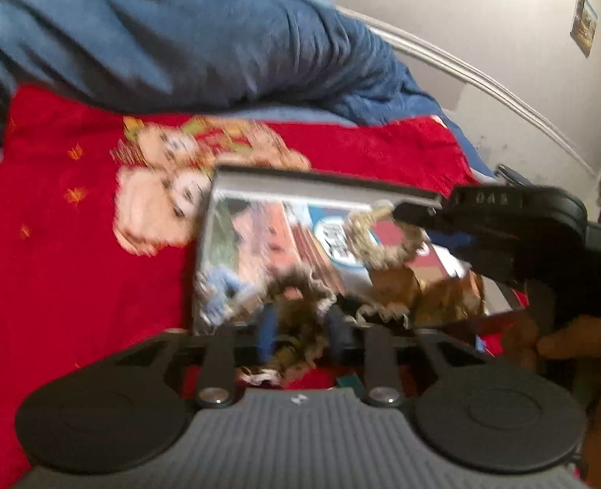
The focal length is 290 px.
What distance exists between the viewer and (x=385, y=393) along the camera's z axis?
0.061 meters

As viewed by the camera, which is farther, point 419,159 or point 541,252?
point 419,159

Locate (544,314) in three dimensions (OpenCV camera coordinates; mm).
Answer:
(146, 42, 125)

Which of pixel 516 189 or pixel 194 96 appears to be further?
pixel 194 96

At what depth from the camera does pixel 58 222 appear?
8.71 inches

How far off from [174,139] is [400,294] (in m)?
0.392

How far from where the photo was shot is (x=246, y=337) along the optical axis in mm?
98

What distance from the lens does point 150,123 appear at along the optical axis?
41.6 cm

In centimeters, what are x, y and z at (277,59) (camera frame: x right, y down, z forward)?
(-4.9, -38.5, 51.9)

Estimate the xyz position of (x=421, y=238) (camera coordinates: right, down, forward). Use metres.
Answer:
(0.093, -0.004, 0.209)

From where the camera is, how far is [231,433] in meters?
0.048

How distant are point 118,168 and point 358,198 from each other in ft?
1.037

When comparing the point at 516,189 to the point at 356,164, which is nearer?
the point at 516,189

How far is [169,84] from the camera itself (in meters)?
0.441

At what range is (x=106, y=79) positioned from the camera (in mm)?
356

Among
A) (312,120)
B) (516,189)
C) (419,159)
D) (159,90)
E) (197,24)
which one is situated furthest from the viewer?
(312,120)

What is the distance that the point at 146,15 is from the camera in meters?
0.333

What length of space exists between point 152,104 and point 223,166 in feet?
0.962

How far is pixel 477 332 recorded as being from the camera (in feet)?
0.791

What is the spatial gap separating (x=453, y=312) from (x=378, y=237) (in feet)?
0.432

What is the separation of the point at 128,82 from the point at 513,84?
1703mm

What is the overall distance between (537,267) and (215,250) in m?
0.255

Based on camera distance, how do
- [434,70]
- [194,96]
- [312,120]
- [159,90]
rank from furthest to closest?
[434,70]
[312,120]
[194,96]
[159,90]
